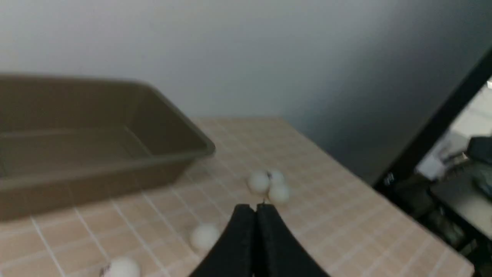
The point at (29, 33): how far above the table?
13.0 centimeters
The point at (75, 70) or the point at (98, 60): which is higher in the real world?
The point at (98, 60)
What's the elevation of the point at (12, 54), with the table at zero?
9.5 centimeters
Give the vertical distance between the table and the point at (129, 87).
7.7 centimeters
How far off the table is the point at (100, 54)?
11.5 centimeters
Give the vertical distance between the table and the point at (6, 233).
0.0 centimeters
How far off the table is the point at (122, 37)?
15.0 centimeters
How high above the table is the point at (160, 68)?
10.7 centimeters
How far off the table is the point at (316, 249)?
0.0 centimeters
